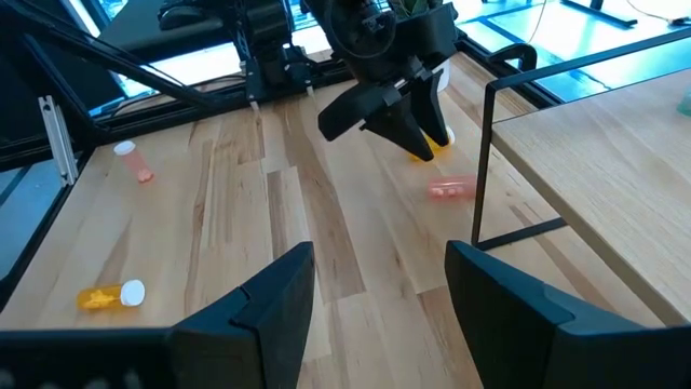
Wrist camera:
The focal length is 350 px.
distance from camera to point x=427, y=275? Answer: Depth: 34.5 centimetres.
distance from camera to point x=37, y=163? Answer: Depth: 63.6 centimetres.
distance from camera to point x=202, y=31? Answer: Depth: 91.2 centimetres.
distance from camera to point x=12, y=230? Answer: Depth: 49.9 centimetres.
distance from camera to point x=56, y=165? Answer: Depth: 57.2 centimetres.
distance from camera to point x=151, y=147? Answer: Depth: 61.4 centimetres.
